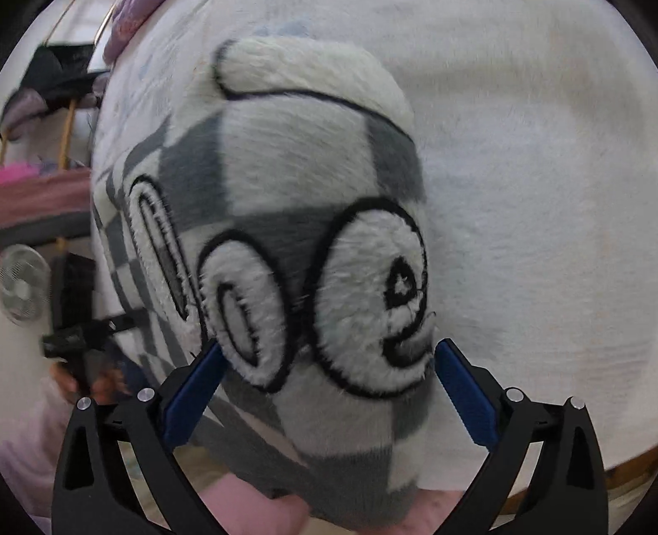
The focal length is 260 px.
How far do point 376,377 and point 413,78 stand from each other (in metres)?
0.140

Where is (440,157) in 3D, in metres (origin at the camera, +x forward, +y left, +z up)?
(0.107, -0.054, 0.053)

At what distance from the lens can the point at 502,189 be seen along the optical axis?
96 millimetres

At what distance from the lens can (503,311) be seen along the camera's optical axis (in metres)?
0.105

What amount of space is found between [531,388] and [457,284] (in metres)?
0.080

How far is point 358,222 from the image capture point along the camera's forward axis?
0.233 feet

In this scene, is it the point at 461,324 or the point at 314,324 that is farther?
the point at 461,324

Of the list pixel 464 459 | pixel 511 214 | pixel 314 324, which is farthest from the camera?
pixel 464 459

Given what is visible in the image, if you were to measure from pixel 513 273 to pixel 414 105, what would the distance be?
96 millimetres

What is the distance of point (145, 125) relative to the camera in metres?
0.232

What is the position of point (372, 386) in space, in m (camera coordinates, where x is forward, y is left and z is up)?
(0.083, -0.015, -0.041)

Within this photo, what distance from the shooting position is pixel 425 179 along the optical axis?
0.371 feet

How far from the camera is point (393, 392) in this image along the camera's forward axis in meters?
0.087

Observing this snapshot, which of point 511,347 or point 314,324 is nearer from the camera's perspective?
point 314,324

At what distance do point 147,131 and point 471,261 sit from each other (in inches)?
14.26

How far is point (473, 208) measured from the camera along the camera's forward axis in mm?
105

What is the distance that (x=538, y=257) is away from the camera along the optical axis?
0.093 metres
